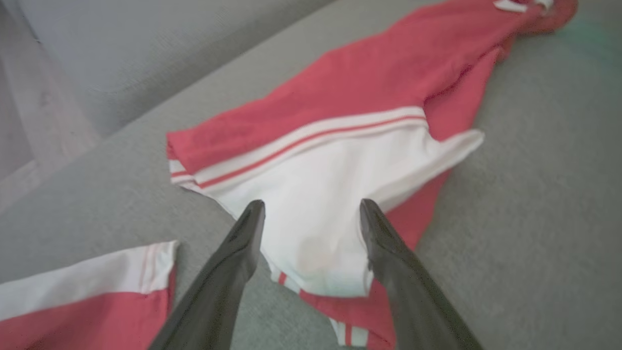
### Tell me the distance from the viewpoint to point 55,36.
About 54.1 cm.

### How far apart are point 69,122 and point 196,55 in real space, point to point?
About 85.8 cm.

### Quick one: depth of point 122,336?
About 12.6 cm.

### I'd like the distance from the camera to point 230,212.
About 16.5 cm.

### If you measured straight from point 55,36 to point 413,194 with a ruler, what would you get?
About 82.5 cm.

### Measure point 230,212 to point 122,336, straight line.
About 9.0 cm.

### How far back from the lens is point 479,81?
About 19.6 cm.

